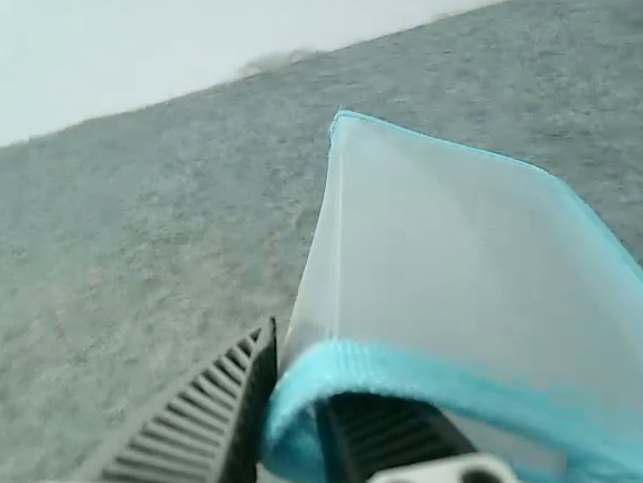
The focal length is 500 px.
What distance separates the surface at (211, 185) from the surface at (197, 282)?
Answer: 0.073 m
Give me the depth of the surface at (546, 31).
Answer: 0.341 m
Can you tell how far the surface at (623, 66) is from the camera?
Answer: 0.293 m
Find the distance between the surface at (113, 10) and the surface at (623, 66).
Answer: 0.347 m
